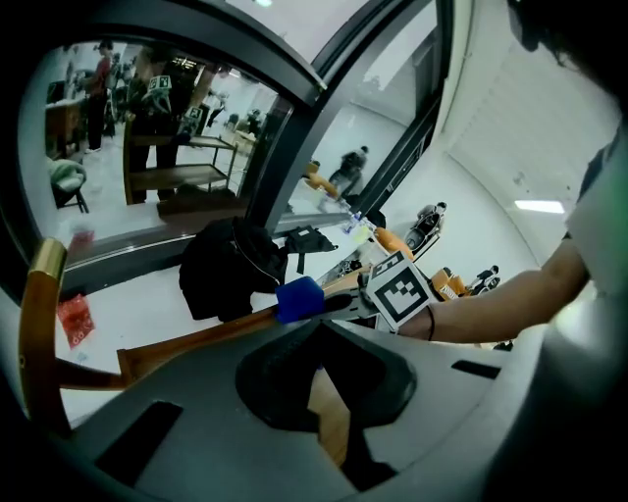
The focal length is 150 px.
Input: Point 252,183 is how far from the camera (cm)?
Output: Estimated at 58.3 centimetres.
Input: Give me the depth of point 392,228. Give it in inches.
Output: Maybe 113.8 inches.
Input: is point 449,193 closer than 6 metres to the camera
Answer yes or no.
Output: yes
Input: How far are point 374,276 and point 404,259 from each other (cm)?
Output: approx 4.4 centimetres
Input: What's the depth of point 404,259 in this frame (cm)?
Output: Its depth is about 16.3 centimetres.
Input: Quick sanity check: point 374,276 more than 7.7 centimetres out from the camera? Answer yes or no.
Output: yes
